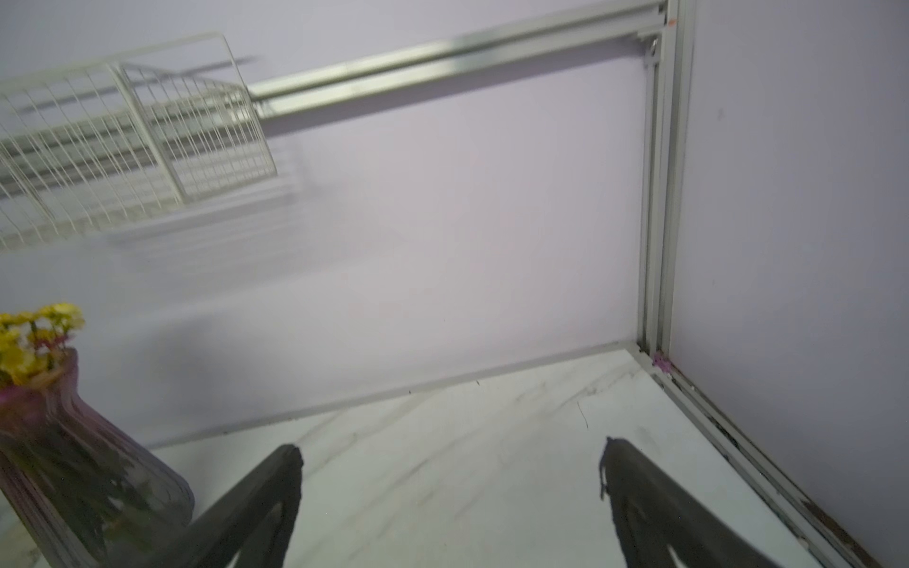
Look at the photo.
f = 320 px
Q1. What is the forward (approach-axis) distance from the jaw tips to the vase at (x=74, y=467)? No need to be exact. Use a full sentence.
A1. Along the gripper's pointing direction, the vase at (x=74, y=467) lies ahead of the fingertips by 12cm.

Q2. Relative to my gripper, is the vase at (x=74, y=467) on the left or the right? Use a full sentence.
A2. Compared with the jaws, the vase at (x=74, y=467) is off to the left.

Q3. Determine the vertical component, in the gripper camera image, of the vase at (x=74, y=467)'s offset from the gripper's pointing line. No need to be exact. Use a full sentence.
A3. On the wrist cam picture, the vase at (x=74, y=467) is away from where the fingers aim, vertically, by 18cm down.

